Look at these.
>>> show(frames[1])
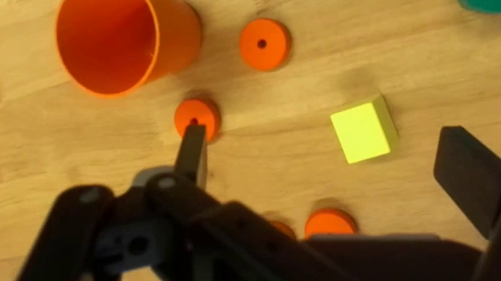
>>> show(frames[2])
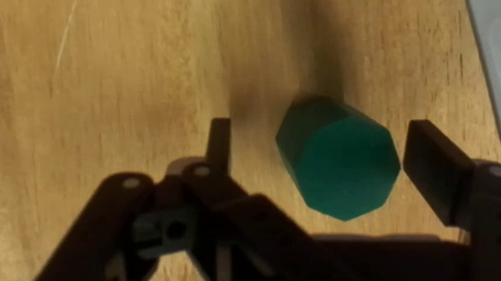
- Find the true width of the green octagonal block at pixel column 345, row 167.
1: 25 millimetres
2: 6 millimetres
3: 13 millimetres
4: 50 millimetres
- 4
